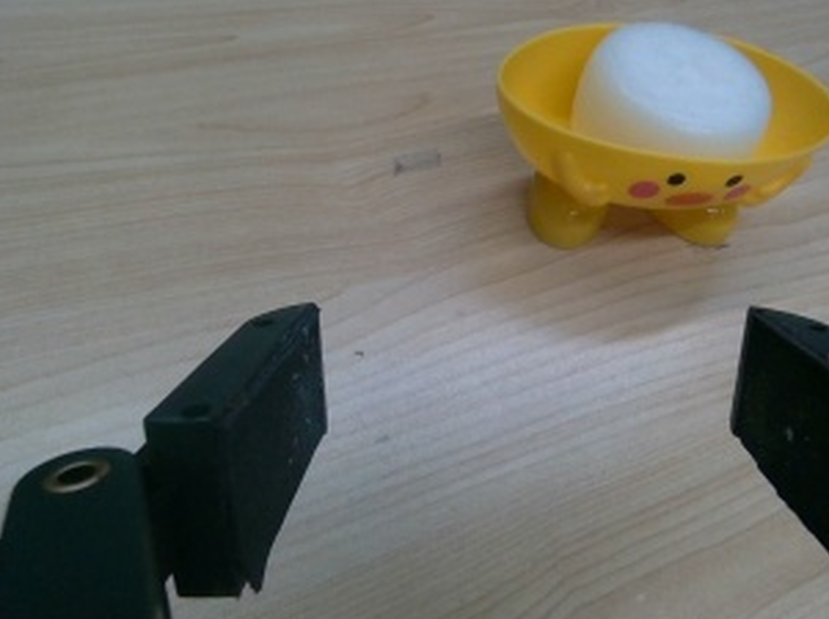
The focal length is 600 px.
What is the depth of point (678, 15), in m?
0.35
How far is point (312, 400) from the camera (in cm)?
9.5
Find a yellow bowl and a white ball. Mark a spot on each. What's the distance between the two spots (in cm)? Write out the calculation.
Yellow bowl: pixel (599, 166), depth ≈ 19.1 cm
White ball: pixel (670, 92), depth ≈ 19.3 cm
Offset across the image ≈ 3.4 cm
Depth offset = 19.3 - 19.1 = 0.2 cm
Distance = √(offset across the image² + depth offset²) = √(3.4² + 0.2²) = 3.4 cm
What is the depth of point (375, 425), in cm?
18.3
